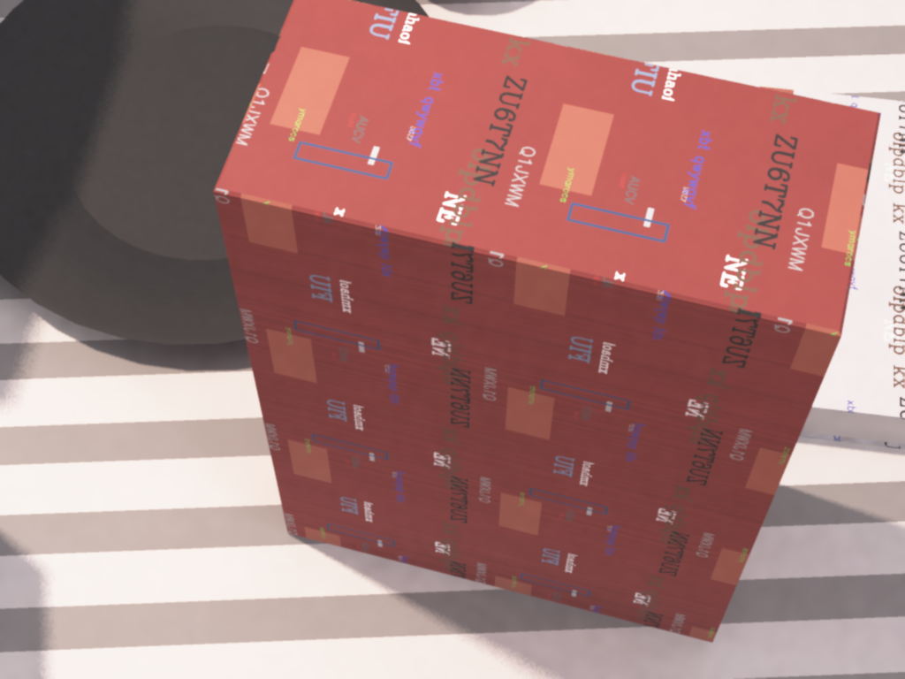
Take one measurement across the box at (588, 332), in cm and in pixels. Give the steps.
Actual size ≈ 14.9 cm
Endpoints: (228, 257), (821, 382)
Size in pixels = √((821 − 228)² + (382 − 257)²) = 606 px
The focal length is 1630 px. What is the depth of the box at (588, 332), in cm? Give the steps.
Distance = focal length × actual size / size in pixels = 1630 × 14.9 / 606 = 40.1 cm
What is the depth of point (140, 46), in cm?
66.8
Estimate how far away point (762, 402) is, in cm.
40.1
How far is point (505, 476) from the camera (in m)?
0.477
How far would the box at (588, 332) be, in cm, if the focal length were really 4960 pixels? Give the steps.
Distance = focal length × actual size / size in pixels = 4960 × 14.9 / 606 = 122.0 cm
